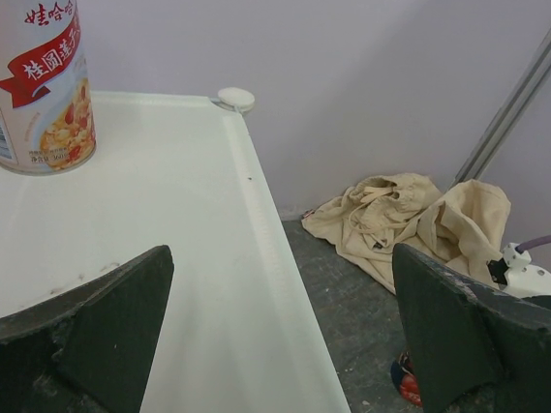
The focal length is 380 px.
Q1. I need to know which of pixel (431,166) and pixel (428,211) is farther from the camera.
A: pixel (431,166) B: pixel (428,211)
A1. A: pixel (431,166)

Q2. the depth at pixel (394,319)?
A: 95.0cm B: 59.3cm
A2. B: 59.3cm

Q3. I need the actual distance from pixel (431,166) to pixel (3,118), not the on-screen one.
A: 255.1cm B: 477.0cm C: 136.4cm D: 73.0cm
A3. D: 73.0cm

Q4. Quick one: pixel (20,398) nearer the lens than pixel (277,334)?
A: No B: Yes
A4. B: Yes

